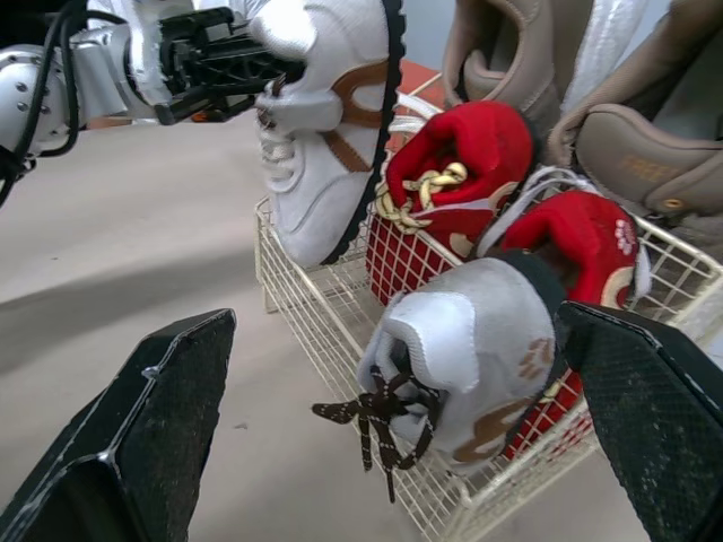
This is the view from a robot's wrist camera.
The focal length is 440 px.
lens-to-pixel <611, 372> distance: 8.2 centimeters
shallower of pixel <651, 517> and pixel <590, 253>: pixel <651, 517>
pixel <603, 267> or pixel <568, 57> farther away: pixel <568, 57>
